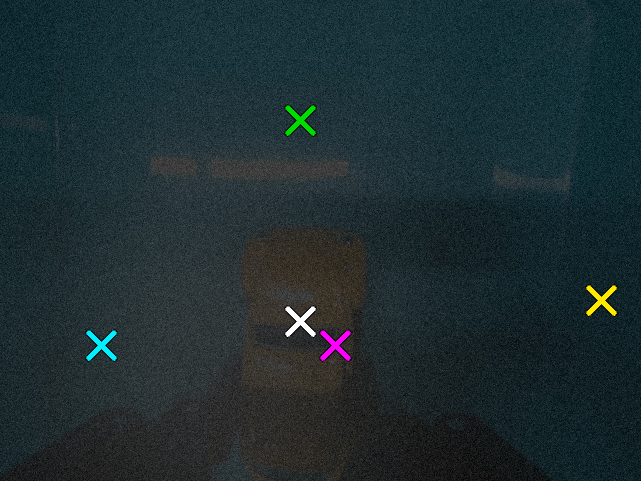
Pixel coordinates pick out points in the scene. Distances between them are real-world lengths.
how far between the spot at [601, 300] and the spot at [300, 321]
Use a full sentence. From the spot at [601, 300] to the spot at [300, 321] it is 4.3 inches.
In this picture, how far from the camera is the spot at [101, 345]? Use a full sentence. In this image, the depth of the spot at [101, 345] is roughly 7.0 inches.
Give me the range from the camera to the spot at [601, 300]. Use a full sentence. The estimated depth of the spot at [601, 300] from the camera is 5.5 inches.
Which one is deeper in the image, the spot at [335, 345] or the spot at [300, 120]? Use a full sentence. Measured from the camera, the farther of the spot at [300, 120] and the spot at [335, 345] is the spot at [300, 120].
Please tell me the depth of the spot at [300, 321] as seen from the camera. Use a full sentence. The distance between the lens and the spot at [300, 321] is 5.3 inches.
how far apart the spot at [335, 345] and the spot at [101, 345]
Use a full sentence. The distance separating the spot at [335, 345] and the spot at [101, 345] is roughly 4.6 inches.
